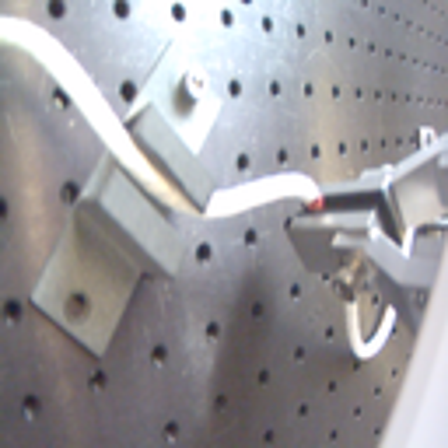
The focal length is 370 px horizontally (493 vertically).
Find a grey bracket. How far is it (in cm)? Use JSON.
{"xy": [68, 288], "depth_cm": 10.9}
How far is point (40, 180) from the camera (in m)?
0.107
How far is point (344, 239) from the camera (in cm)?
11.0
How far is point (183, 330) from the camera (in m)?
0.138
